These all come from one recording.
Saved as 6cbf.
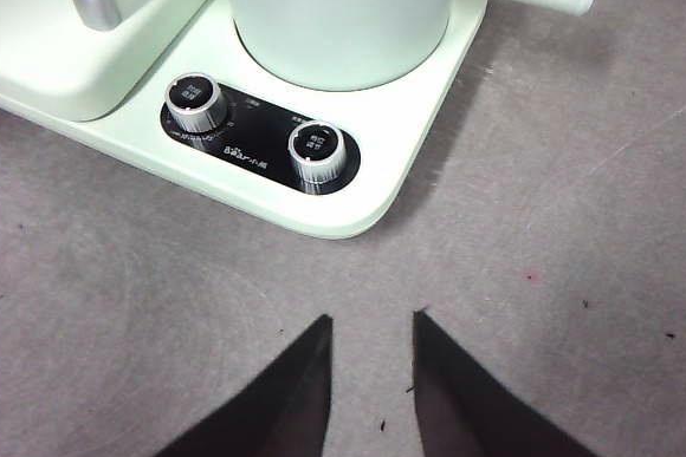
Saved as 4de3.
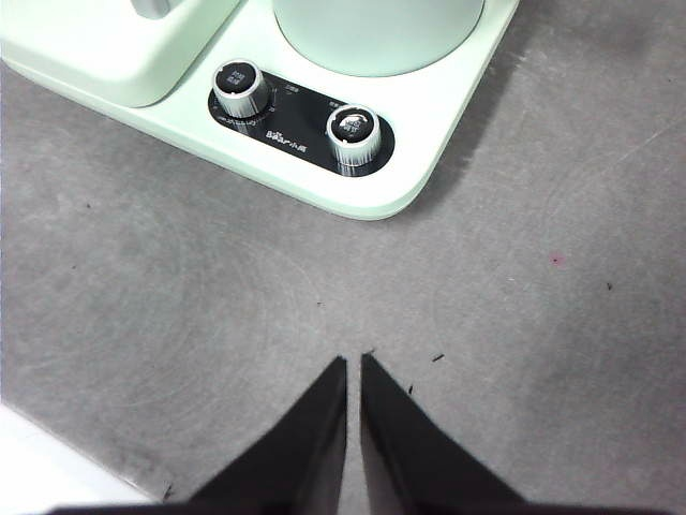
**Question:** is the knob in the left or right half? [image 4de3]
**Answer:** left

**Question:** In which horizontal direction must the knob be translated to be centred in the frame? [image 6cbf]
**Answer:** right

